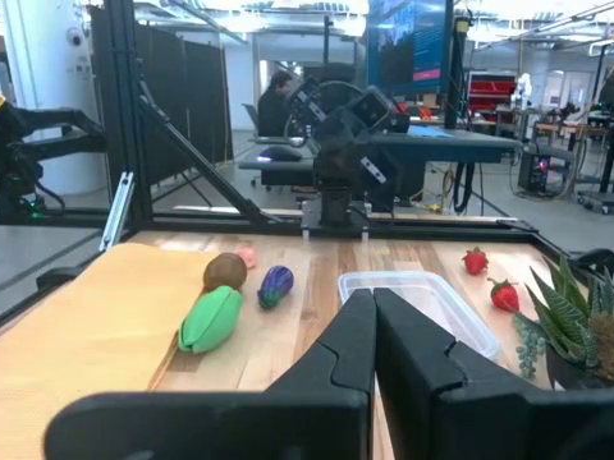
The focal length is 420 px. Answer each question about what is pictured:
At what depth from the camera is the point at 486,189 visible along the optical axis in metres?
4.88

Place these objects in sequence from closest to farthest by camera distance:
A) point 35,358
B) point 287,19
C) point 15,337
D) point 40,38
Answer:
point 35,358
point 15,337
point 40,38
point 287,19

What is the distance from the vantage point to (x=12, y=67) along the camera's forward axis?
12.153ft

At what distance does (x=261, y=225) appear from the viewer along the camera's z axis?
76.8cm

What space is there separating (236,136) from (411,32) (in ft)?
16.28

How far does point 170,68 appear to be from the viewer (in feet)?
15.32

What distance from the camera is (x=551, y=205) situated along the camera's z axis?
4.33 m

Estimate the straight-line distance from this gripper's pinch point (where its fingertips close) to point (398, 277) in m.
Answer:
0.39

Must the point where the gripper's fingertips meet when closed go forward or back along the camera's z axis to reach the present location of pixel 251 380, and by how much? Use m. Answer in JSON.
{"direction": "forward", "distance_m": 0.272}

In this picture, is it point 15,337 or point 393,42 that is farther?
point 393,42

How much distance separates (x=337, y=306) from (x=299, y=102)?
278 millimetres

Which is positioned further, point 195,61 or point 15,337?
point 195,61

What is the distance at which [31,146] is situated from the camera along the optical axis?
2.568 ft

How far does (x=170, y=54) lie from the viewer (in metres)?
4.65

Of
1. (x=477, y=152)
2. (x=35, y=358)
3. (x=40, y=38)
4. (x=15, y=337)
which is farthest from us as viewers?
(x=40, y=38)

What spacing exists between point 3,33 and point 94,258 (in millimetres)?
4054

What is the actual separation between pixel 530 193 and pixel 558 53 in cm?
167.9

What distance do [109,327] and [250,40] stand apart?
194.28 inches

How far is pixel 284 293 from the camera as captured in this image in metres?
0.53

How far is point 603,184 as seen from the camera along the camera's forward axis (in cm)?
429.9

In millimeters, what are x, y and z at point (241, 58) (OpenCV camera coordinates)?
(-777, -2052, 5022)

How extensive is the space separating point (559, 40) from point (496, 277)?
5.32 m

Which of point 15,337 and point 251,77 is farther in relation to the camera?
point 251,77

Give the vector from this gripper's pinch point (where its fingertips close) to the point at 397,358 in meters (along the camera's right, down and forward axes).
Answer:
(0.000, 0.005, -0.030)

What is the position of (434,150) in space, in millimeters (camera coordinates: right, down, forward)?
(352, -220, 1126)

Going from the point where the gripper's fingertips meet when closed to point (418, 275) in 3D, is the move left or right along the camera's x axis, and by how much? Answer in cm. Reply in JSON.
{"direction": "right", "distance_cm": 11.5}

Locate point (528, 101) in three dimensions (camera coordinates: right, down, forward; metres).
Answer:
(2.638, -1.527, 4.762)
